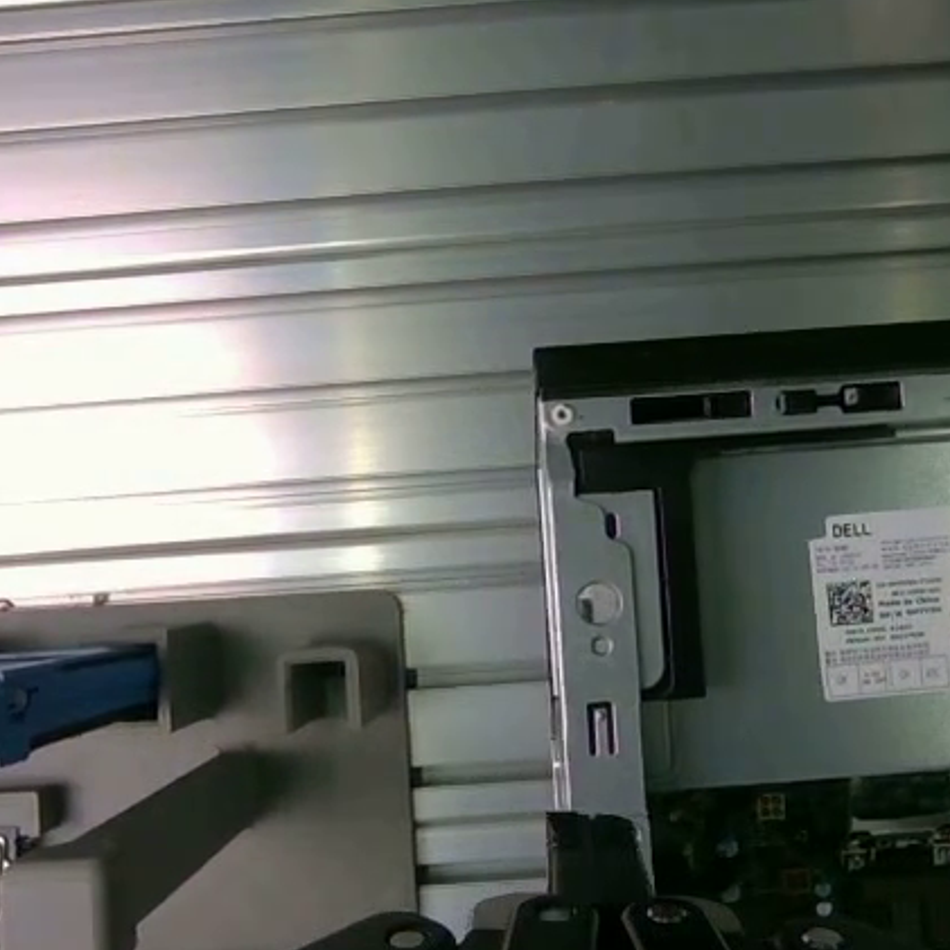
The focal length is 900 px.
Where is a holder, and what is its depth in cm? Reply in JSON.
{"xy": [147, 847], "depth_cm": 25.4}
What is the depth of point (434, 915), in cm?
35.7
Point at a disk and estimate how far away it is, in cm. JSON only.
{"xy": [12, 705], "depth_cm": 23.4}
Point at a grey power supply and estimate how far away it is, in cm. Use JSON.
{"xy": [935, 599], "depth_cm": 20.5}
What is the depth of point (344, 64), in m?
0.376
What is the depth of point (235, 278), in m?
0.373
